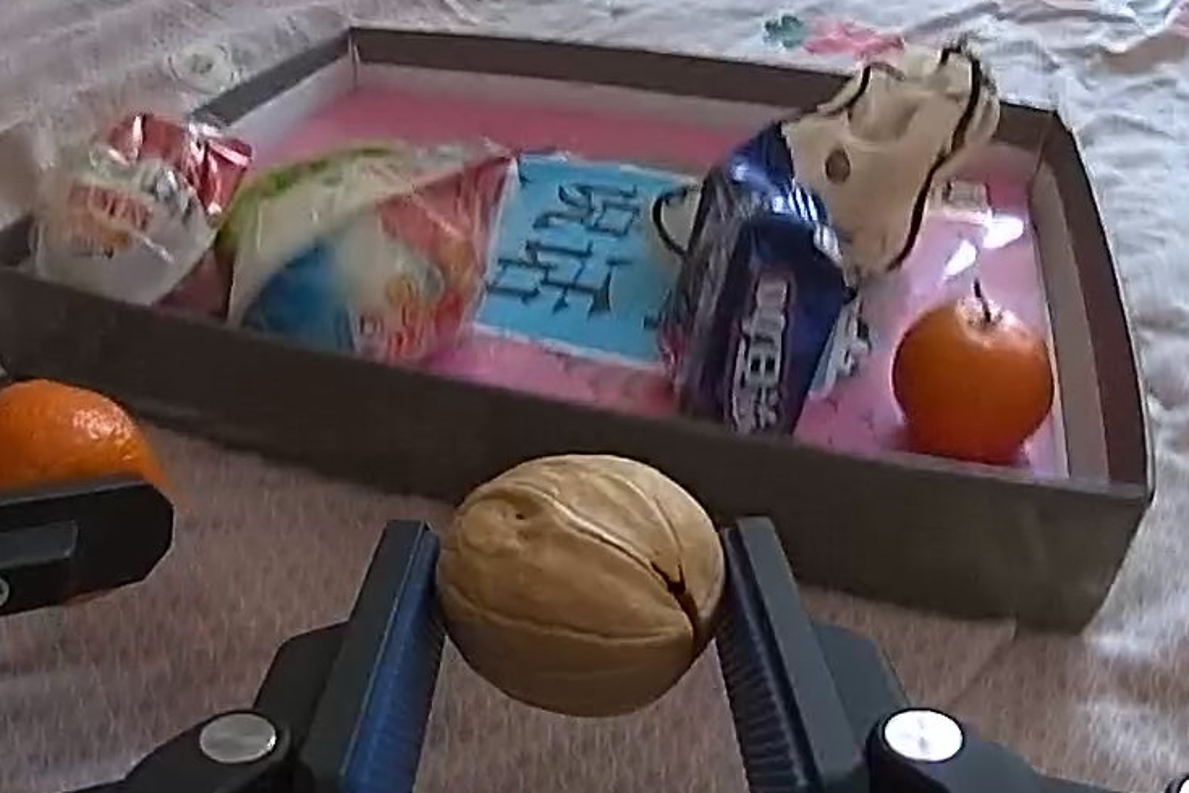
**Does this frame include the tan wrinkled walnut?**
Yes

